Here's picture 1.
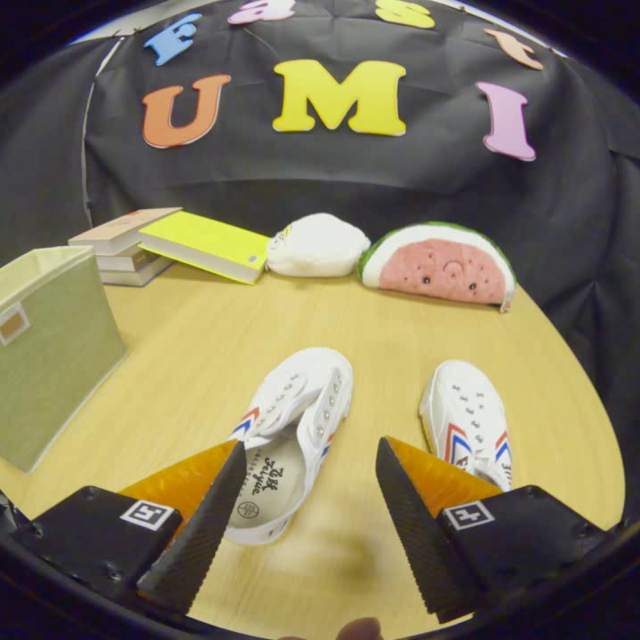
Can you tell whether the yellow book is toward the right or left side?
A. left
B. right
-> A
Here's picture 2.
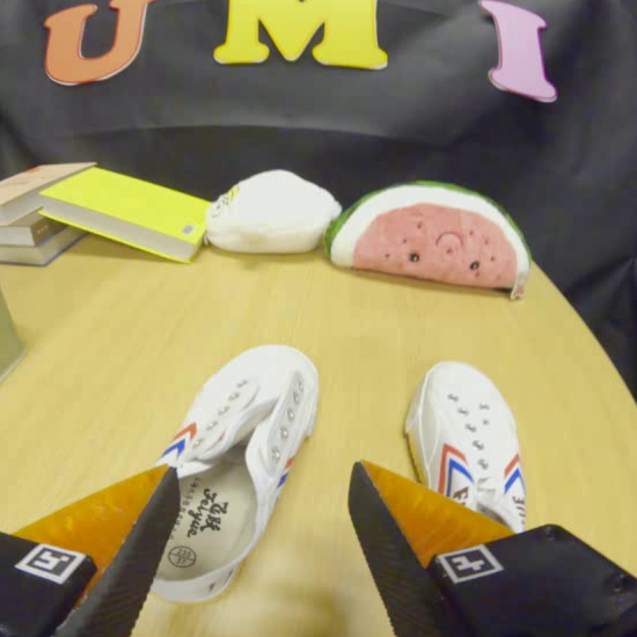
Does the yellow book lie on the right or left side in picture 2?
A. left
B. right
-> A
